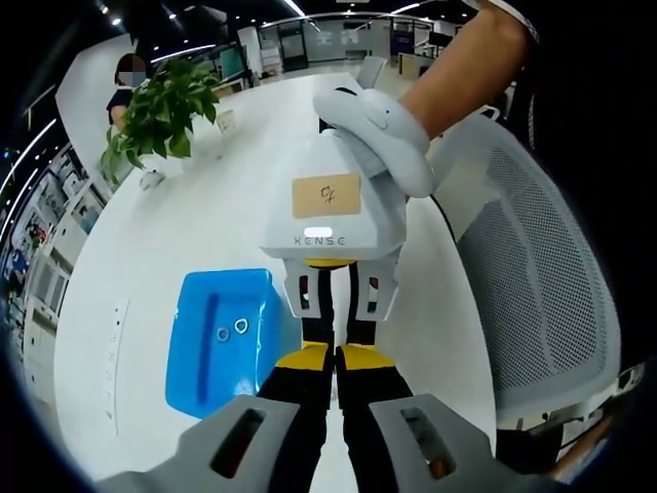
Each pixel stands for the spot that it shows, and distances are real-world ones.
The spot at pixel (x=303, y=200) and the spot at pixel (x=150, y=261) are 0.425 m apart.
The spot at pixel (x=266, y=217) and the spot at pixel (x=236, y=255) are 0.253 m apart.
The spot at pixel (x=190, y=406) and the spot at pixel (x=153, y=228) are 0.405 m apart.
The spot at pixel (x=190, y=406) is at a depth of 0.151 m.
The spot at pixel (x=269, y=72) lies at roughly 4.390 m from the camera.
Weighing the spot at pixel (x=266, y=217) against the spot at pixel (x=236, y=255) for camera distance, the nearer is the spot at pixel (x=266, y=217).
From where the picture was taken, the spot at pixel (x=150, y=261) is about 0.316 m away.
